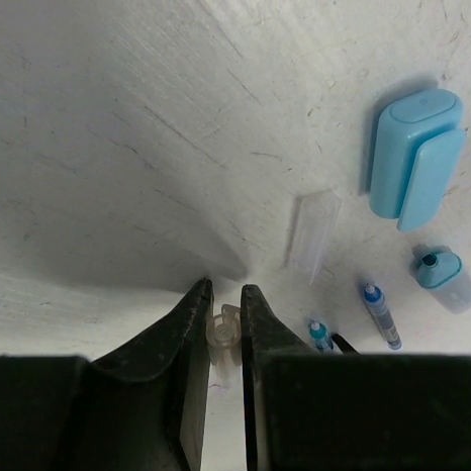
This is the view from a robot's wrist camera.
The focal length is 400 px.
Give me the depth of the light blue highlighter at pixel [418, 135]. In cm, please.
10.5 centimeters.

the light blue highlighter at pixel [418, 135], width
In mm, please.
23 millimeters.

